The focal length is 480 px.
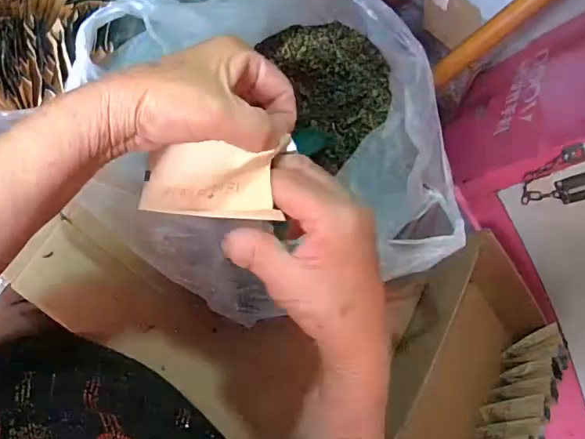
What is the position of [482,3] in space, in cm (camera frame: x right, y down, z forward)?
(49.2, -51.1, 100.8)

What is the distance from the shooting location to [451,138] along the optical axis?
0.88 m

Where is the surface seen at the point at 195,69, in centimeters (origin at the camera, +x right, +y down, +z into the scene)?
(-4.7, -8.0, 24.2)

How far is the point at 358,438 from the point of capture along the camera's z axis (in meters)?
0.29

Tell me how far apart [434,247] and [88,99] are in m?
0.30

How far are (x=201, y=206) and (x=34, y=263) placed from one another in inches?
7.36

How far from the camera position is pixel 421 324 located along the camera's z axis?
591 mm

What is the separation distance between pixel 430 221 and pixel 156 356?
0.31 m

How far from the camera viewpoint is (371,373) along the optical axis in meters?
0.28

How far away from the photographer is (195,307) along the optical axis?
0.44 metres

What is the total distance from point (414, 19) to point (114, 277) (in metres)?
0.85

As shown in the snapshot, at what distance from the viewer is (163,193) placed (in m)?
0.31

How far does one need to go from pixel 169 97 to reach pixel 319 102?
0.28 meters

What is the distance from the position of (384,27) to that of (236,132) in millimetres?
285

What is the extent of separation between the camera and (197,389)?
417 mm

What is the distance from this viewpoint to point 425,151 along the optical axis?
44.4 cm

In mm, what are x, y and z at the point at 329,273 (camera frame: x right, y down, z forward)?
(20, 27, 253)

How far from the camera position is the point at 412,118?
436 mm
